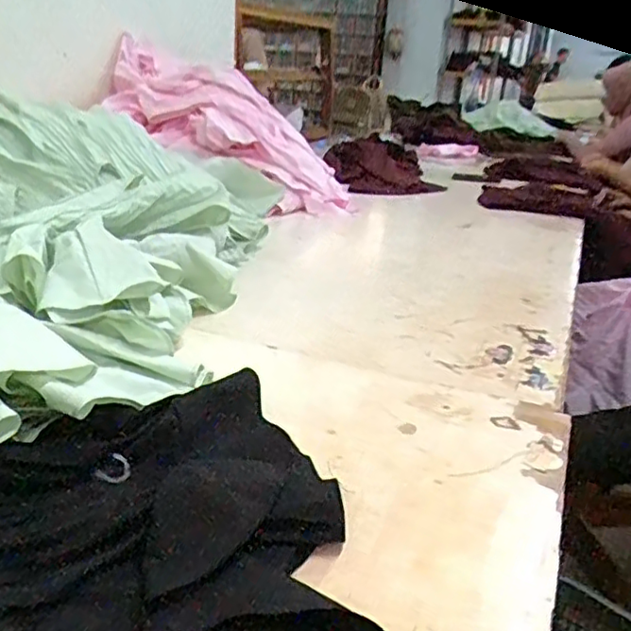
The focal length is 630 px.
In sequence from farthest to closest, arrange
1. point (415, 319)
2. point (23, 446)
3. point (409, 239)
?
point (409, 239)
point (415, 319)
point (23, 446)

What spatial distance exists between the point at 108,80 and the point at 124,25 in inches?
5.83

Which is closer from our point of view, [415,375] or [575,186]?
[415,375]

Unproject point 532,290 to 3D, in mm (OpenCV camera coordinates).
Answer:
(365, -42, 1055)

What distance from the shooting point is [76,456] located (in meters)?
0.517

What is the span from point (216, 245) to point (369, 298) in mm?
265

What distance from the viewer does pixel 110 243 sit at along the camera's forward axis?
76.5 centimetres

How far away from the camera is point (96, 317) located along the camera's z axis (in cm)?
66.9

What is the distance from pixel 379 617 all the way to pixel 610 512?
1.001 metres

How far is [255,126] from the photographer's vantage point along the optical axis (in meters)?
1.492

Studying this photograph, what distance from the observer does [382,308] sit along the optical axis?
1007 millimetres

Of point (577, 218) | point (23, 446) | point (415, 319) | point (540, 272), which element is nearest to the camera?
point (23, 446)

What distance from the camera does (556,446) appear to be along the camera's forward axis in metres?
0.616

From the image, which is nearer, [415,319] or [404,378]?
[404,378]

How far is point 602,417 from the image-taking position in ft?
3.760

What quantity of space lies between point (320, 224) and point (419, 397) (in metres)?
0.837

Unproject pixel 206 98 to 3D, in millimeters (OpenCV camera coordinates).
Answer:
(-265, -526, 1520)

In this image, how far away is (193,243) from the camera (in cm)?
90.8

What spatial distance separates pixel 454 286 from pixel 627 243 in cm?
75.6

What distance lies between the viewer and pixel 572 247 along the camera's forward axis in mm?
1353

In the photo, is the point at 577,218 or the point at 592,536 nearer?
the point at 592,536

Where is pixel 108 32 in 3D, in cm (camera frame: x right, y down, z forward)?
(-50.4, -68.8, 152.3)

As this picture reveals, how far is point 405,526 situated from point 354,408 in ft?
0.602
